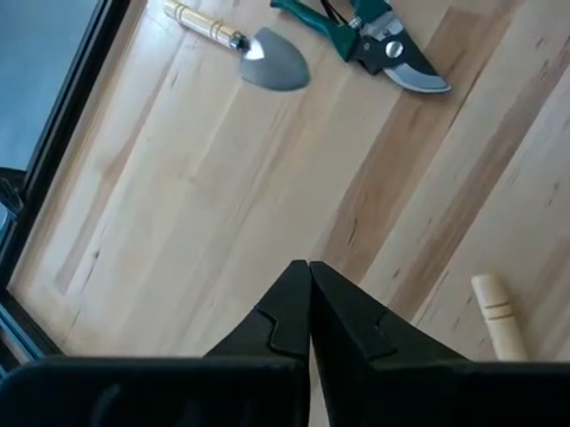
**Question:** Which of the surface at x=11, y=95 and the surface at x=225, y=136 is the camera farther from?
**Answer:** The surface at x=11, y=95

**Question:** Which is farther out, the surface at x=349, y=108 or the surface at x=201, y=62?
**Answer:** The surface at x=201, y=62

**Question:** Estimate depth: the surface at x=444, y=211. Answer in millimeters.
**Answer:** Approximately 271 mm

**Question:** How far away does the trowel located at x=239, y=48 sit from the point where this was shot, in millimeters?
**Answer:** Approximately 344 mm

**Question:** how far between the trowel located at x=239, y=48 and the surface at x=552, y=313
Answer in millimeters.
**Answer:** Approximately 313 mm

